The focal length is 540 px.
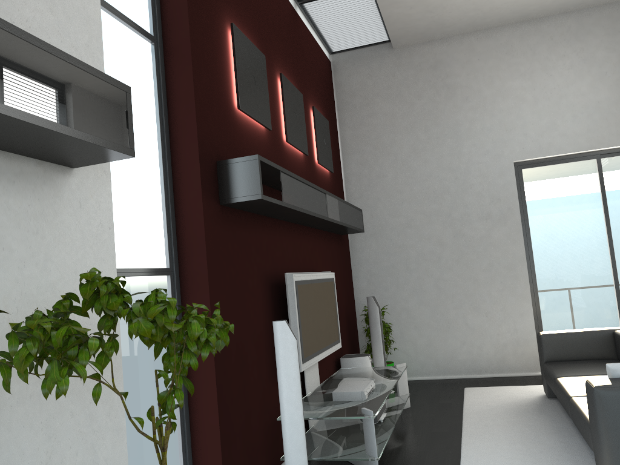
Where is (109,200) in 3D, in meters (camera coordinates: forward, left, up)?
(2.50, 0.93, 0.15)

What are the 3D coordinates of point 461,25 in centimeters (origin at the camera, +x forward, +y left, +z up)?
(692, -195, 266)

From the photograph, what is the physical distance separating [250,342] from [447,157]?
435 centimetres

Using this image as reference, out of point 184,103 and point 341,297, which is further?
point 341,297

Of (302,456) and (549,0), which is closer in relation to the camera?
(302,456)

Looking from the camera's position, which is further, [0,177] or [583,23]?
[583,23]

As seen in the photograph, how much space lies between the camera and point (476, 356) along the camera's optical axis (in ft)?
22.6

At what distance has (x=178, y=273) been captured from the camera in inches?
134

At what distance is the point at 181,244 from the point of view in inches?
134

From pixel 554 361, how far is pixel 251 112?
3876mm

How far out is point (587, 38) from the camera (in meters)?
6.73

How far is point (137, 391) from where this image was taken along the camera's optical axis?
2.88 metres

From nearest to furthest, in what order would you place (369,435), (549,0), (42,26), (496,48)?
(42,26) < (369,435) < (549,0) < (496,48)

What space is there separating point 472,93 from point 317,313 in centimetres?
398

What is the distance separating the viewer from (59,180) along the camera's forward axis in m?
2.20

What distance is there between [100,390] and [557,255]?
6.49 metres

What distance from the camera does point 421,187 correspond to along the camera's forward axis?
7.21 metres

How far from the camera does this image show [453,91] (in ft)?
23.5

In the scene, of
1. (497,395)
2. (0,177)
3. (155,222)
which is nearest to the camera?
(0,177)

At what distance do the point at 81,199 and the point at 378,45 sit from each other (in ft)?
19.9

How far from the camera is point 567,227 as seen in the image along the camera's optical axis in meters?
6.76

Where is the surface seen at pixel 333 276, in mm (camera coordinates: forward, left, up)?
(5597, -243, -458)

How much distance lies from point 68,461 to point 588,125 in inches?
265
